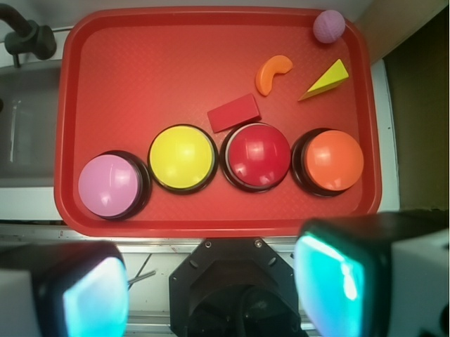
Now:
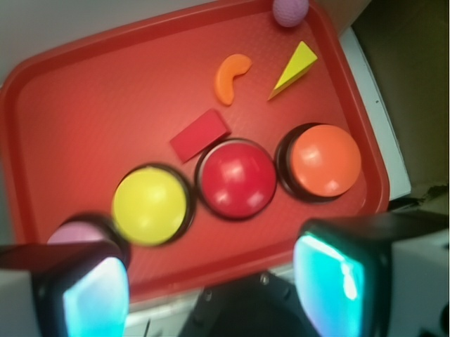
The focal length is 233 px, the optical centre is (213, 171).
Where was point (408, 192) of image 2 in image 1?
[397, 209]
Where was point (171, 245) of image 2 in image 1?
[188, 196]
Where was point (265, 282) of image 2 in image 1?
[257, 248]
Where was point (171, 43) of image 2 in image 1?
[230, 32]
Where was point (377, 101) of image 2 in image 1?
[389, 128]
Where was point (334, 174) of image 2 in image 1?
[338, 173]
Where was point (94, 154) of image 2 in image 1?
[141, 106]
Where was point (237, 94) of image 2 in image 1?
[274, 89]
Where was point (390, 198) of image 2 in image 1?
[379, 209]
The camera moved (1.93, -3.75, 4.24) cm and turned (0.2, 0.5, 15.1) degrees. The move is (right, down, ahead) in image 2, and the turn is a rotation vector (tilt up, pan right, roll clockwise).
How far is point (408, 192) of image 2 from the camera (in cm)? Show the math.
Same point in image 1: (397, 209)
Lens distortion: too large to triangulate
Depth ~ 26.2 cm
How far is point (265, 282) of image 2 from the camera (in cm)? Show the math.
Same point in image 1: (257, 248)
Lens distortion: small
Corrected for the turn = (257, 248) rotated by (-0.2, -0.5, -15.1) degrees = (274, 235)
Shift in y = 235 - 282 = -47 px
Pixels from centre = 235 - 171 = 64 px
Depth = (focal length * move down - pixels from centre * move ahead) / shift = (233 * (-3.75) - 64 * 4.24) / (-47) = (-873.75 - 271.36) / (-47) = -1145.11 / (-47) = 24.4 cm
